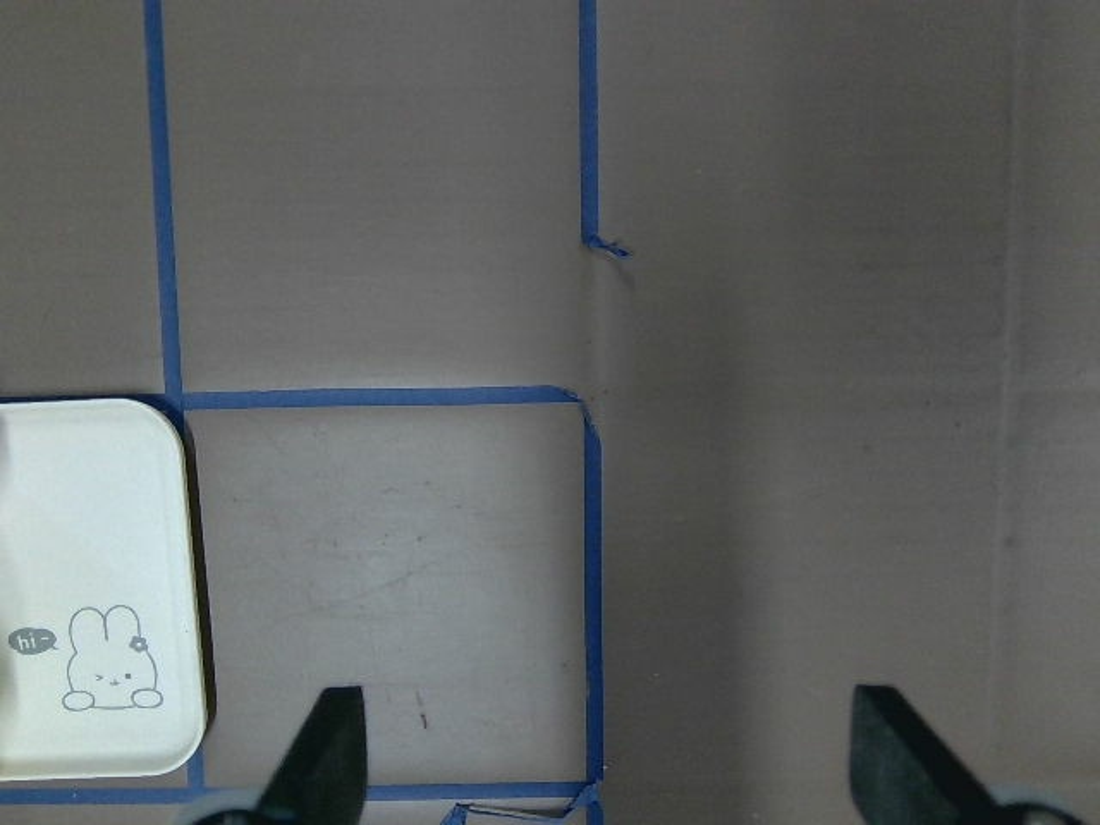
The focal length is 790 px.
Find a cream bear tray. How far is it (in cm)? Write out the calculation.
Pixel: (100, 657)
Edge pixels: (103, 401), (103, 776)
Size in pixels = 776 - 401 = 375 px
True size: about 22.8 cm
Depth = focal length * true size / size in pixels = 790 * 22.8 / 375 = 48.0 cm
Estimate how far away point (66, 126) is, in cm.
44.2
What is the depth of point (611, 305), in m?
0.46
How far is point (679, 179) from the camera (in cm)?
44.9
